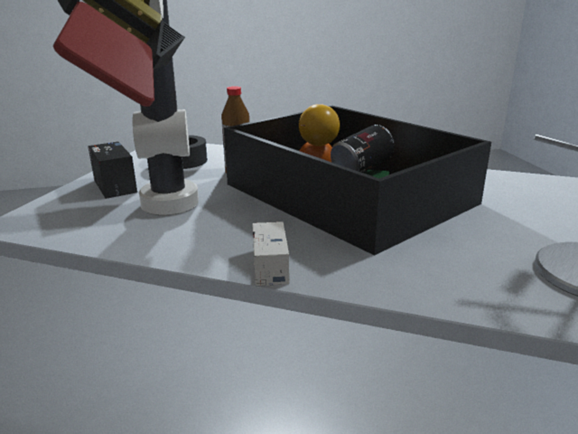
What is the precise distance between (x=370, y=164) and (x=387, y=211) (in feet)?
0.720

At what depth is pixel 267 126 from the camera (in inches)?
41.55

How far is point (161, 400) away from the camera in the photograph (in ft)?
5.654

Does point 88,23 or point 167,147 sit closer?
point 88,23

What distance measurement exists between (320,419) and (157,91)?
1223mm

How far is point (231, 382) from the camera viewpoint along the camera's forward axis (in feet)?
5.914

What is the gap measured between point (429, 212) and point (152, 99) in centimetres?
56.7

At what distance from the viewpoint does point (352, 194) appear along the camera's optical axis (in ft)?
2.517

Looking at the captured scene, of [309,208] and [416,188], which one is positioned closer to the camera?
[416,188]

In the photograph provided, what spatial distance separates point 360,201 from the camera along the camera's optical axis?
2.485 feet

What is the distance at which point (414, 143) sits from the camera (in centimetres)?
101.1

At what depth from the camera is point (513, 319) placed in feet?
2.030

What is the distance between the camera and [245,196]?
98.6 centimetres

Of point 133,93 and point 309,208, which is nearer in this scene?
point 133,93

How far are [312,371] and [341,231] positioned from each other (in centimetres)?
117.1

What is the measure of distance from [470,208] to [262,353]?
4.040ft

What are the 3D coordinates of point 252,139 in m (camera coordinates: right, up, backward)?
(-0.067, 0.142, -0.931)

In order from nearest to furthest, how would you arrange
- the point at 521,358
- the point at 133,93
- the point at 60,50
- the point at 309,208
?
the point at 60,50 < the point at 133,93 < the point at 309,208 < the point at 521,358

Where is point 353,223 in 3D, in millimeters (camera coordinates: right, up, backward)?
(100, -11, -783)

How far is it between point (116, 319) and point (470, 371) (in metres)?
1.434

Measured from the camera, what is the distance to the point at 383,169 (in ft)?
3.587

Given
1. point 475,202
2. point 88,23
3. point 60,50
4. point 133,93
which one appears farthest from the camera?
point 475,202

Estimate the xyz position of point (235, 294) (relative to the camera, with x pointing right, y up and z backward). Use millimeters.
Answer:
(-75, -108, -708)
